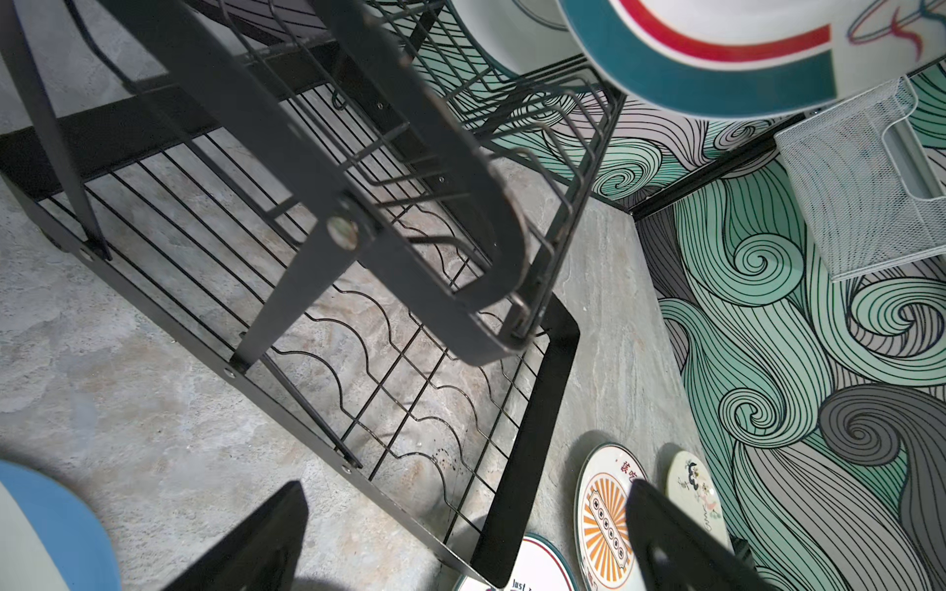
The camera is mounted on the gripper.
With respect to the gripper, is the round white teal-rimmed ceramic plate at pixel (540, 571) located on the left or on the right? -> Should be right.
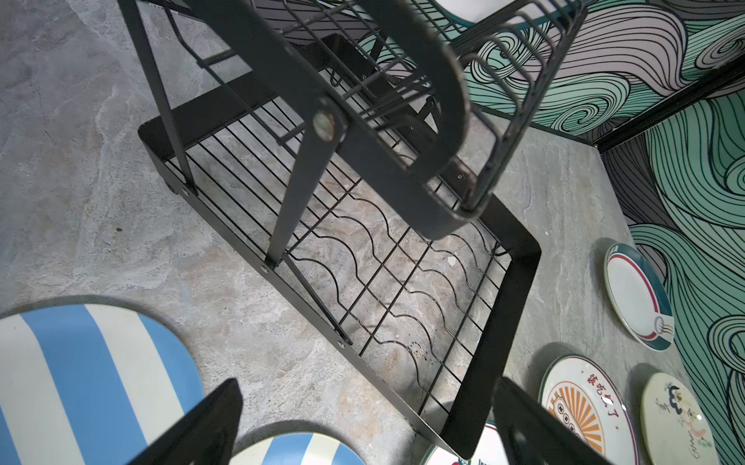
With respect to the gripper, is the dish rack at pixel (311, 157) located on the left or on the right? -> Should be left.
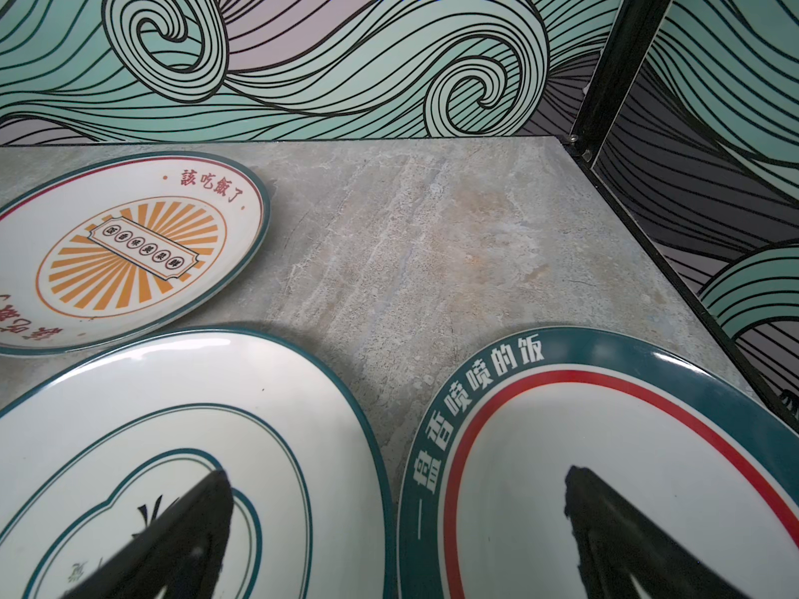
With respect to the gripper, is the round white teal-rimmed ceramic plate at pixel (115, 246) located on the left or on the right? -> Should be left.
